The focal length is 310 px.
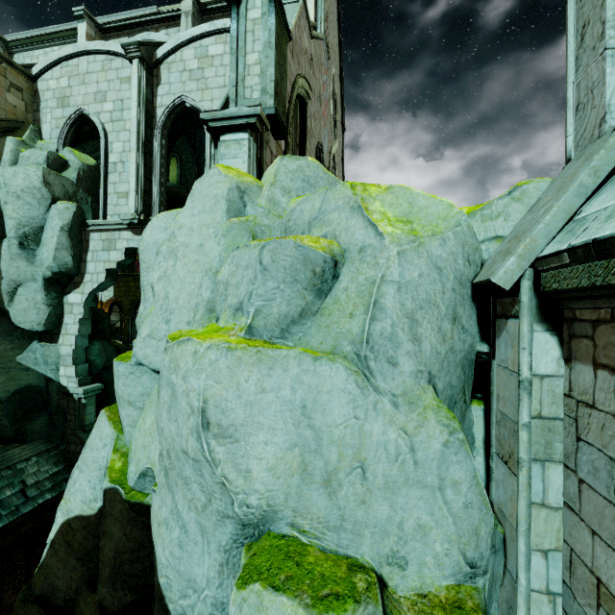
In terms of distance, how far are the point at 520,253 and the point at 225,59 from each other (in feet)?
42.9

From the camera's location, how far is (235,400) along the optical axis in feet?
8.91

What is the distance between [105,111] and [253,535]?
15.7m

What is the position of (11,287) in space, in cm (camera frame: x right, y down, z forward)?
(-1090, -72, 1130)

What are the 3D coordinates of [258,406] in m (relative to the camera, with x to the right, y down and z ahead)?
(-0.43, 0.88, 2.73)

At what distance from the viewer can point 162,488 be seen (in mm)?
3561

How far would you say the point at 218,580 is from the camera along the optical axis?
2.82 m

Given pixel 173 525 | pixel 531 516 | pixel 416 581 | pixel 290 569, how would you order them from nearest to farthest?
pixel 290 569, pixel 416 581, pixel 531 516, pixel 173 525

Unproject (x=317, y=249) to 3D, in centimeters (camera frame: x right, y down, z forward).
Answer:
(11, -63, 331)

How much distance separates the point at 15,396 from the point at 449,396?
15018 mm

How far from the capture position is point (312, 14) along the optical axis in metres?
13.2

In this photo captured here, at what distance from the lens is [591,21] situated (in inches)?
123

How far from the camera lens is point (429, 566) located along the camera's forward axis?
8.87 feet

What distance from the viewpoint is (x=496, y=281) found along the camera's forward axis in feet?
9.40

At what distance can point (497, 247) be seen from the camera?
3.65 meters

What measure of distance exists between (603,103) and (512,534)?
4.29 m

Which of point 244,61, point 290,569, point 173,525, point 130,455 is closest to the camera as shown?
point 290,569

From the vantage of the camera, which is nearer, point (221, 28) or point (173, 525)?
point (173, 525)

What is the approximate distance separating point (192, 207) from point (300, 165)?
1.99m

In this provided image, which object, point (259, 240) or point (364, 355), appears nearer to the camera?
point (364, 355)

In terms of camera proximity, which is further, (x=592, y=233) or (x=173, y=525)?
(x=173, y=525)

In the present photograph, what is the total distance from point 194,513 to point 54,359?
1277 centimetres

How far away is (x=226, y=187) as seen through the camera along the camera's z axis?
494 centimetres
